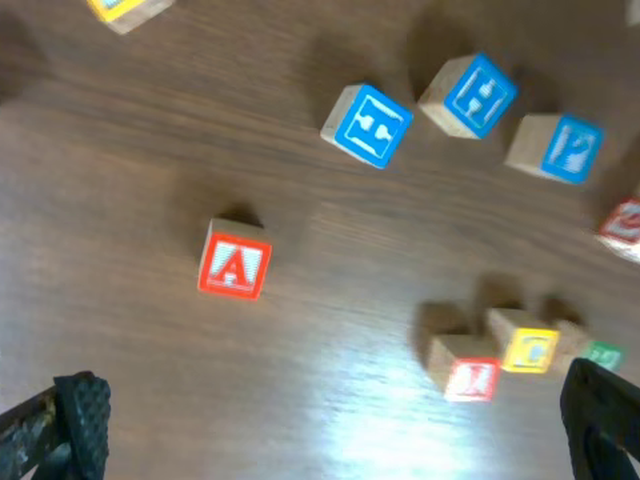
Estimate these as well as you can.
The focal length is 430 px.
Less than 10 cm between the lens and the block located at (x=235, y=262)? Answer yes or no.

No

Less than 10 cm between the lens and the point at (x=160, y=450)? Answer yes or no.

No

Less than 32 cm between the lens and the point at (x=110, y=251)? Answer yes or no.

Yes

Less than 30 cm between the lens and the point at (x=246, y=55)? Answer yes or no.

Yes

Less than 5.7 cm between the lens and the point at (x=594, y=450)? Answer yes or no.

No

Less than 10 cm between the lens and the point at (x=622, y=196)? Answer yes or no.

No

